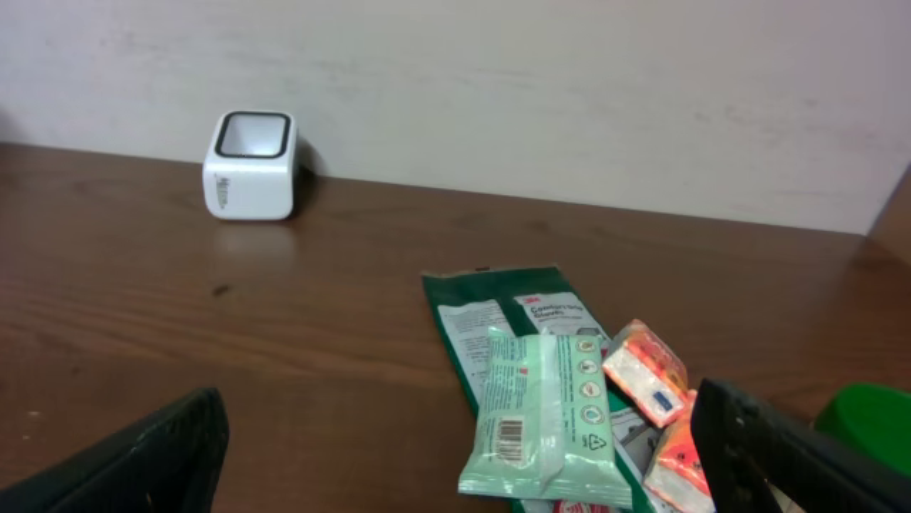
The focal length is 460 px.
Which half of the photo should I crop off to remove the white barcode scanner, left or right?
left
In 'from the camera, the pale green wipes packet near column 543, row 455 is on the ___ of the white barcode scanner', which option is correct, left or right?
right
